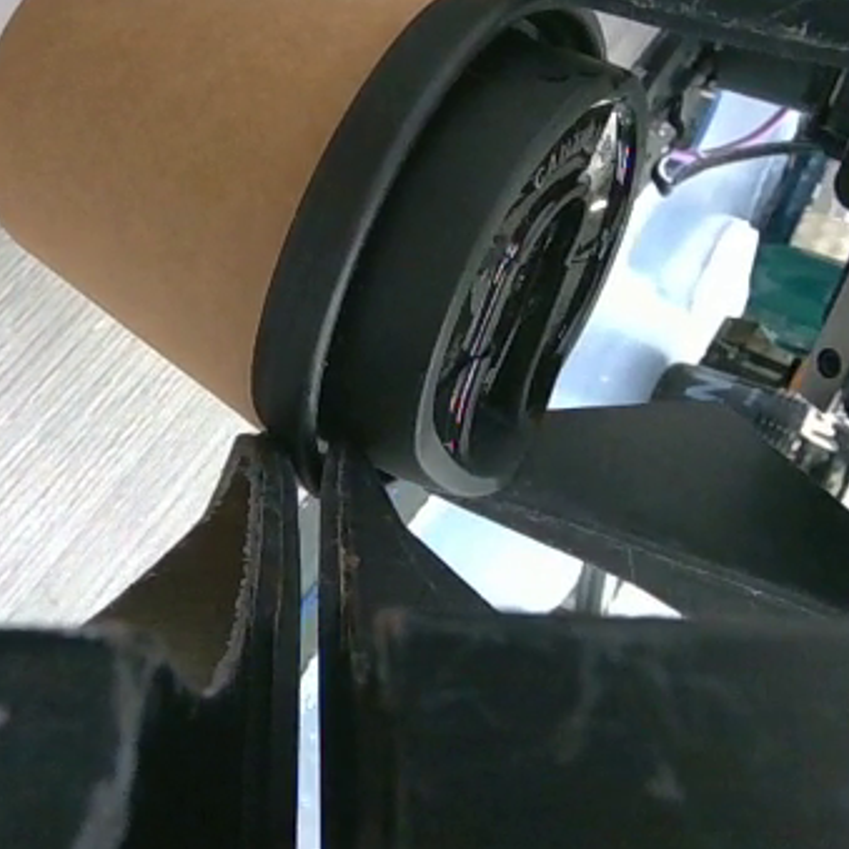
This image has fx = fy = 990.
Input: whats the distance to the kraft-brown coffee cup located at (176, 149) from the gripper fingers
A rough figure will do. Spell it out.
Output: two inches
